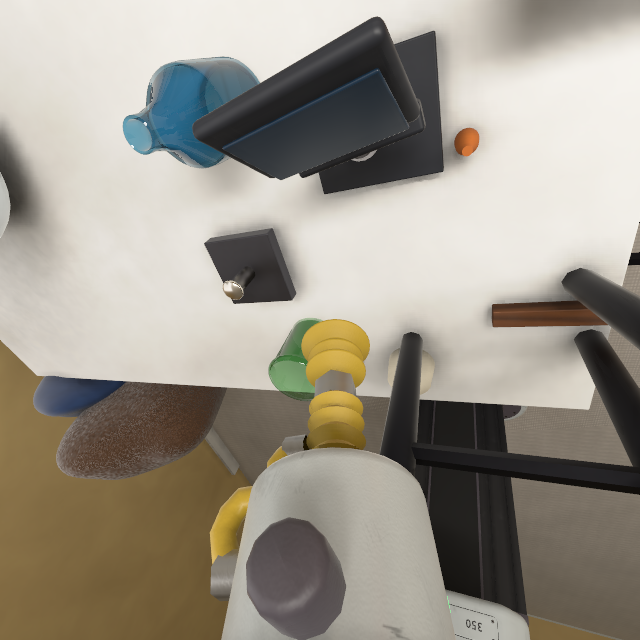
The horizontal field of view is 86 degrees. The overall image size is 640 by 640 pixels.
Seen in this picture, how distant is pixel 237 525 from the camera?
3.18 inches

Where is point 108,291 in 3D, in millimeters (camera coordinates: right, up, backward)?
(-469, 63, -755)

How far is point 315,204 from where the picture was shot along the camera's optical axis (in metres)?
0.48

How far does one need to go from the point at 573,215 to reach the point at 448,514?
870 mm

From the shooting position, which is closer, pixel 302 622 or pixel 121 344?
pixel 302 622

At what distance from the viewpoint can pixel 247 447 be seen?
2712 mm

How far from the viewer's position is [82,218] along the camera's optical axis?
63.9cm

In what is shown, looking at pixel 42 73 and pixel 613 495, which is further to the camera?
pixel 613 495

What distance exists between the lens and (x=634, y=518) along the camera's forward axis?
183.1 centimetres

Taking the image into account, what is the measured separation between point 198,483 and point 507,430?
215.4cm

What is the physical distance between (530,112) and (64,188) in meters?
0.72

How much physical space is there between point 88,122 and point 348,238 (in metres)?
0.43

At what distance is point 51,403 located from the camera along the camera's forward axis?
1.06 m

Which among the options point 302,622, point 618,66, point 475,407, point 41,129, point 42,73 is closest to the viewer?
point 302,622

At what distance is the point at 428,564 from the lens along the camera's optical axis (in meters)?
0.06

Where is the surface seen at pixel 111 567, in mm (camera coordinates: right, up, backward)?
(-1184, -1405, -1933)

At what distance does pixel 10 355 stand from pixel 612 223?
2.09 meters

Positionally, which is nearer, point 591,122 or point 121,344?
point 591,122

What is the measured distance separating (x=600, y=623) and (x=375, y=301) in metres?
3.98

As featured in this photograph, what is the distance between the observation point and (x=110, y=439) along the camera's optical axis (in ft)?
3.15

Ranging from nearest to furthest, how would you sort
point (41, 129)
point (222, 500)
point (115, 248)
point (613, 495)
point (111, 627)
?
point (41, 129), point (115, 248), point (613, 495), point (111, 627), point (222, 500)

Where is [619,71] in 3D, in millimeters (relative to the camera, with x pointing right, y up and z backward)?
(276, 229, -313)

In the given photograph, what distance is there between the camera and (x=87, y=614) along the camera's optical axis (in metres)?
1.81
